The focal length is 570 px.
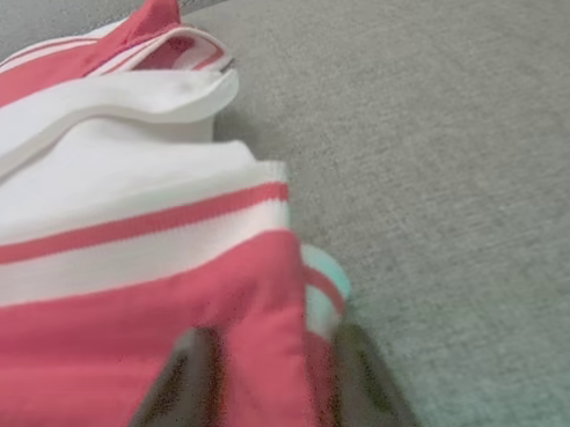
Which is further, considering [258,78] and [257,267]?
[258,78]

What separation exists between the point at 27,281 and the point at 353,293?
0.065 m

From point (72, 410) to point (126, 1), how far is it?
39.9cm

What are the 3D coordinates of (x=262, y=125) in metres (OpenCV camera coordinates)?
(-0.006, -0.024, 0.165)

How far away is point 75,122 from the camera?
14.7 cm

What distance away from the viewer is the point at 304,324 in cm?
9.7

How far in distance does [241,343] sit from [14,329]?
0.047 meters

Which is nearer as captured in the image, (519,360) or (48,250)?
(519,360)

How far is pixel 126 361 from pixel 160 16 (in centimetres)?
16.9

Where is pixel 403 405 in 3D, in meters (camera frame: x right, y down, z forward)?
(0.018, 0.029, 0.084)

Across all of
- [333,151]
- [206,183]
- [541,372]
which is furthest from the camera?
[333,151]

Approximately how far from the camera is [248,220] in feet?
0.351

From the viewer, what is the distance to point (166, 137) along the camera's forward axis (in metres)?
0.148

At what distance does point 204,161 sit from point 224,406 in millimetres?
50

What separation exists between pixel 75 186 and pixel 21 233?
0.015m

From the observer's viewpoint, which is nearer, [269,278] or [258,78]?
[269,278]

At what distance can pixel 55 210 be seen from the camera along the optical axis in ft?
0.388

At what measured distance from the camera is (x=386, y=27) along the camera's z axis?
0.653 ft

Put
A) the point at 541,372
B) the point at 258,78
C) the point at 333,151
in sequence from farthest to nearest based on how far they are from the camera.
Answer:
1. the point at 258,78
2. the point at 333,151
3. the point at 541,372

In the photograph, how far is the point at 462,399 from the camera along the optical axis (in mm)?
89

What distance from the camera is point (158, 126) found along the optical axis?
14.9cm

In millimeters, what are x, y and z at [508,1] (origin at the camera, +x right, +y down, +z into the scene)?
(71, -66, 195)

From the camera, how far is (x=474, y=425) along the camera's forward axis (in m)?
0.086
